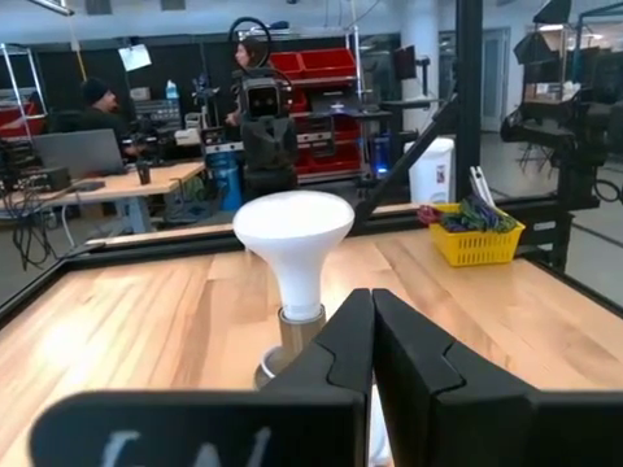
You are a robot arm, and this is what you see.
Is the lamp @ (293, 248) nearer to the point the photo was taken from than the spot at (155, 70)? yes
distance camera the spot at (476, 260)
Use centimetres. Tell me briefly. It's about 59.5 centimetres away.
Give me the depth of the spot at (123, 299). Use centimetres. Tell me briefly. 61.1 centimetres from the camera.
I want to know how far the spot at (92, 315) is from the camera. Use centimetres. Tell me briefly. Roughly 57.1 centimetres.
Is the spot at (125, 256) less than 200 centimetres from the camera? yes
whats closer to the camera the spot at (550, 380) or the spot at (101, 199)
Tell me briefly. It looks like the spot at (550, 380) is nearer.
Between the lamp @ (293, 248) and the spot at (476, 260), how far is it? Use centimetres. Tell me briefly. Close to 39.2 centimetres.
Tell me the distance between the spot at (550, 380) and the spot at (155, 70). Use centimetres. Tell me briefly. ~497.5 centimetres
